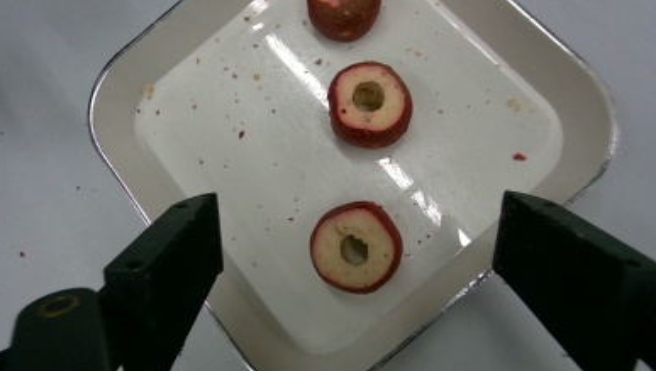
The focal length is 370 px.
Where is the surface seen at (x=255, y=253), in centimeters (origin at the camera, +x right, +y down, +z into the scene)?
(-2.8, 2.6, 14.1)

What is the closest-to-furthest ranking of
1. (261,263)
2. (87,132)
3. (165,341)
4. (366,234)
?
(165,341) < (366,234) < (261,263) < (87,132)

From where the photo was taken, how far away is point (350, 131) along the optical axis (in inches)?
4.96

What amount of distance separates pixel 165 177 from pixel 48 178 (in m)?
0.06

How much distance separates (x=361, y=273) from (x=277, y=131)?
66mm

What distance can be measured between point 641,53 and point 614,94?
1.9cm

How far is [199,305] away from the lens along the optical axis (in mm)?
85

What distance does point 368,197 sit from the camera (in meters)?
0.14

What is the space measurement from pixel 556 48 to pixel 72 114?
197 millimetres

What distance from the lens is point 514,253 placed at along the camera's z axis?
8.9 cm

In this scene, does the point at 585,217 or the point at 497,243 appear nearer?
the point at 497,243

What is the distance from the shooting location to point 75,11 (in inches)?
6.80

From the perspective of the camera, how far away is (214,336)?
141 millimetres

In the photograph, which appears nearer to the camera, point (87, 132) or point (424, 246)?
point (424, 246)

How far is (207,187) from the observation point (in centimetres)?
14.8

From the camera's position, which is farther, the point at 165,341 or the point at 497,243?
the point at 497,243

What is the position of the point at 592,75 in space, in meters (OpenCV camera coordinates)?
(0.087, -0.036, 0.121)

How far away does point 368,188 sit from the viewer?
14.0cm

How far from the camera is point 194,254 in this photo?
82mm

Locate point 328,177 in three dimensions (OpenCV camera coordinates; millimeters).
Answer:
(0, -3, 142)

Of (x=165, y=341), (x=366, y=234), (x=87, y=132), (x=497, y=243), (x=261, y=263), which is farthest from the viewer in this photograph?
(x=87, y=132)

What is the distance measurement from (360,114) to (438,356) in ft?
0.29

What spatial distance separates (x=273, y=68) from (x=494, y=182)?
9.7 cm
